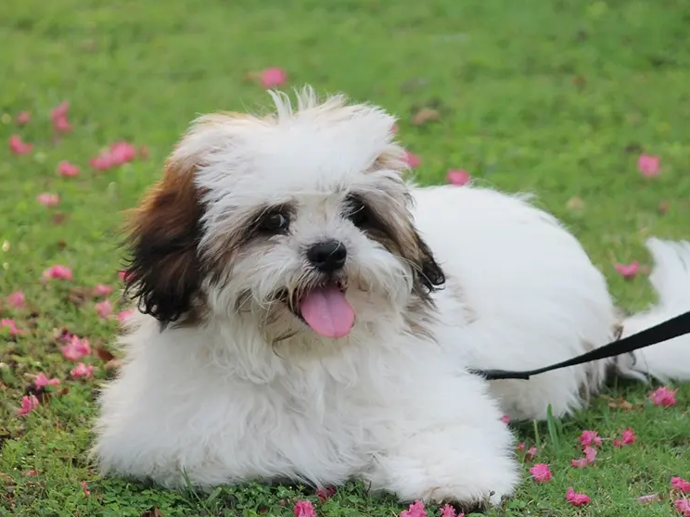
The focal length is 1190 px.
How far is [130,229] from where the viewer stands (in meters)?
3.63

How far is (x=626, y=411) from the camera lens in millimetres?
4320

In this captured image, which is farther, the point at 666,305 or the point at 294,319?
the point at 666,305

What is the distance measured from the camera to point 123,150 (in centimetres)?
730

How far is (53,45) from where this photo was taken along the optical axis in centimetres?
976

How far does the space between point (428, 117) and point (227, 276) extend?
16.0ft

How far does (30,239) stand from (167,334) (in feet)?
8.74

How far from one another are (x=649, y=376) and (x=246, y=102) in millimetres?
4346

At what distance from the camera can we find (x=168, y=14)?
10.6 meters

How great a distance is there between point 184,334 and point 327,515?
685 millimetres

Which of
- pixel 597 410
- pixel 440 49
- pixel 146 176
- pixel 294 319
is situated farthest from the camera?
pixel 440 49

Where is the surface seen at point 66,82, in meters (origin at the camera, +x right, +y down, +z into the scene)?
(-2.07, -1.31, 8.80)

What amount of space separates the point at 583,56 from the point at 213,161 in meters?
6.58

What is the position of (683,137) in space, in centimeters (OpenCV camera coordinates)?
(219, -78, 779)

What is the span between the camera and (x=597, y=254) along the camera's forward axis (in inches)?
234

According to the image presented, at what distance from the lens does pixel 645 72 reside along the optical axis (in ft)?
29.8

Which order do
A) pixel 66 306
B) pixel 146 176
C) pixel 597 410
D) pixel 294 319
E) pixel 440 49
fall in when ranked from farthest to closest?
pixel 440 49 > pixel 146 176 > pixel 66 306 > pixel 597 410 > pixel 294 319

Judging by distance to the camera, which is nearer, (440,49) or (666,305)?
(666,305)

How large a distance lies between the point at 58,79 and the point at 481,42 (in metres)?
3.43

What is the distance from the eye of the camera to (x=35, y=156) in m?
7.33

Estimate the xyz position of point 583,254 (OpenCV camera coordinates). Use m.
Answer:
(0.90, -0.02, 4.52)

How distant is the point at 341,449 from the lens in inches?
143

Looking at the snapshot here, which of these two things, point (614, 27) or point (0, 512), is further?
point (614, 27)
